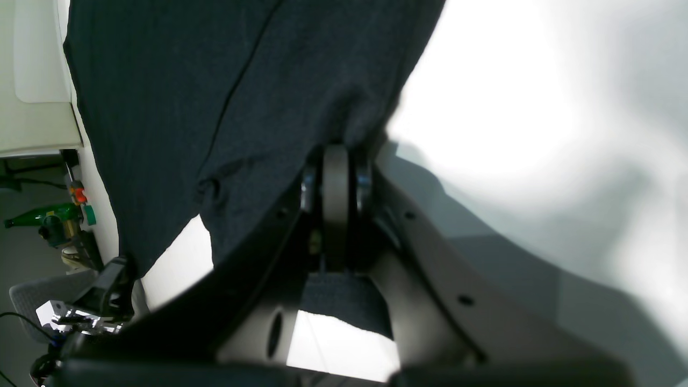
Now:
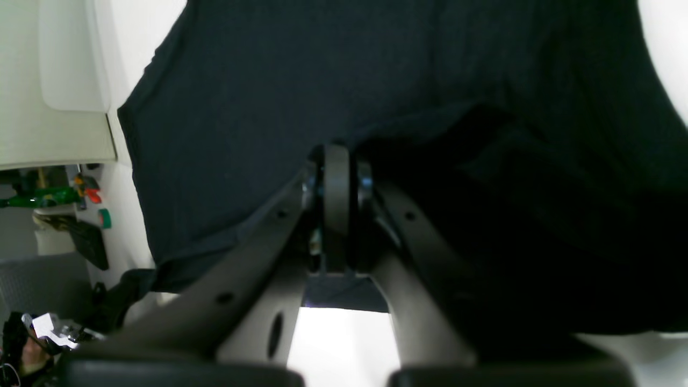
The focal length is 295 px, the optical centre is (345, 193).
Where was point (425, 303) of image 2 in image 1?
on the gripper
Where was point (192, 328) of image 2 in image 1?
on the gripper
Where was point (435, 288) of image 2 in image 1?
on the gripper
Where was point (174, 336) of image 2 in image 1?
on the gripper
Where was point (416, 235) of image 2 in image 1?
on the gripper
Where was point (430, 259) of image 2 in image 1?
on the gripper
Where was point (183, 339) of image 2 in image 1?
on the gripper
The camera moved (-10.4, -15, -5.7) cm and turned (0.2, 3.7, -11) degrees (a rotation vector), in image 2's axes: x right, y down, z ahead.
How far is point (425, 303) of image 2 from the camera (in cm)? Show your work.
Match in image 1: it moves with the camera, so can't triangulate
Depth ≈ 6.2 cm
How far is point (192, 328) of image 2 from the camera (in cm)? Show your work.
Match in image 1: it moves with the camera, so can't triangulate
Depth ≈ 5.0 cm
